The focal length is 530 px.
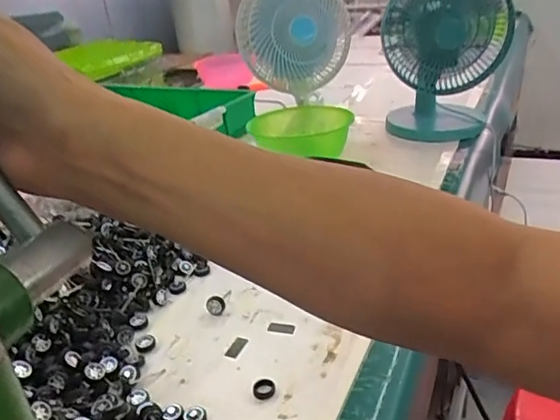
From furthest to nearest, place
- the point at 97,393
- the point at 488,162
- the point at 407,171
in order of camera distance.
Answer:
the point at 488,162
the point at 407,171
the point at 97,393

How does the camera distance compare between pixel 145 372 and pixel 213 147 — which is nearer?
pixel 213 147

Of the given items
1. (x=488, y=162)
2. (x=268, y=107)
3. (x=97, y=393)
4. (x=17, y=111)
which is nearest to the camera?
(x=17, y=111)

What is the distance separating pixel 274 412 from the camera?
449mm

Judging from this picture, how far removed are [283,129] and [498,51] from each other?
439mm

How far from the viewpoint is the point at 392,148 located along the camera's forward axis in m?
1.03

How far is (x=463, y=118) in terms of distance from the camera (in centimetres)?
113.5

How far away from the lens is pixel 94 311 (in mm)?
553

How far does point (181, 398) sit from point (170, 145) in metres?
0.30

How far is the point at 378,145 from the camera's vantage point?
41.28 inches

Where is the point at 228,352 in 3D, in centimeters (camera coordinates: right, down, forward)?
(-5.1, 13.9, 51.9)

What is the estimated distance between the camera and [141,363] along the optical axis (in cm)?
50.9

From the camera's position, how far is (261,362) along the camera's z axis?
19.79 inches

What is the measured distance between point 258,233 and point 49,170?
0.326 ft

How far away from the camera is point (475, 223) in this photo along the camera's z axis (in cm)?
26.2

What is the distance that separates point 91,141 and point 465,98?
994 mm

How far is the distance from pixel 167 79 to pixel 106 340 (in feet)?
7.74

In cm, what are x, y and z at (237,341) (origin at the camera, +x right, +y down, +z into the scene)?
(-4.2, 13.0, 52.7)

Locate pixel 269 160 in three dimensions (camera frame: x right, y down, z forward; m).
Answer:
(-0.005, -0.025, 0.267)

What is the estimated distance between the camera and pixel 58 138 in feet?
0.78

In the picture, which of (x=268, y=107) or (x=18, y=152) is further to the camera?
(x=268, y=107)

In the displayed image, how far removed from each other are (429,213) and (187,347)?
346 mm

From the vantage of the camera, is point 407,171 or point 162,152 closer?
point 162,152
